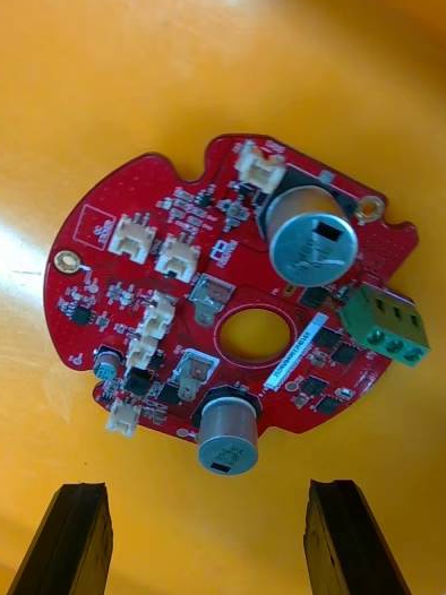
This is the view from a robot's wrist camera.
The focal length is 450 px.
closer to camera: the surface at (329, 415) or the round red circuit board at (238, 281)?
the round red circuit board at (238, 281)
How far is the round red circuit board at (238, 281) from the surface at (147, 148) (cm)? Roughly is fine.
around 4 cm
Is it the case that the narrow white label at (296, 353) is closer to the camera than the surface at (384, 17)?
no
